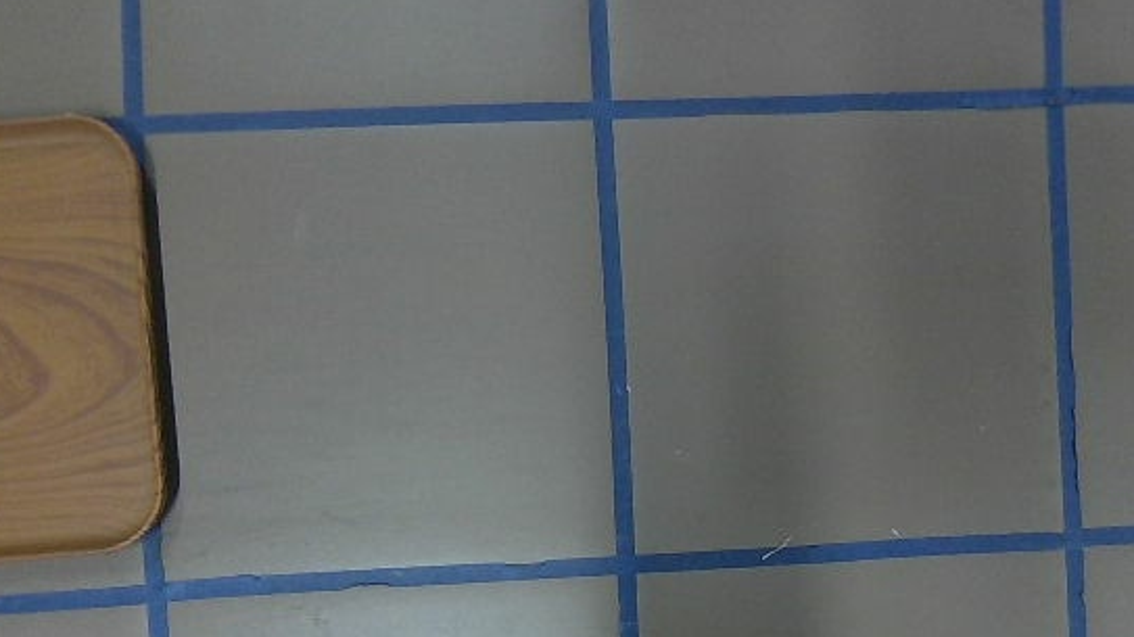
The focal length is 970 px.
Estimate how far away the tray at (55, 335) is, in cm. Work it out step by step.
Actual span ≈ 22.3 cm
Edge pixels: (74, 115), (74, 552)
Span in the image = 552 − 115 = 437 px
Depth = focal length × actual span / span in the image = 970 × 22.3 / 437 = 49.5 cm
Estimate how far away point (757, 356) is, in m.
0.51
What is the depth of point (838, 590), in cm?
51.5
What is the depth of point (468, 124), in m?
0.51
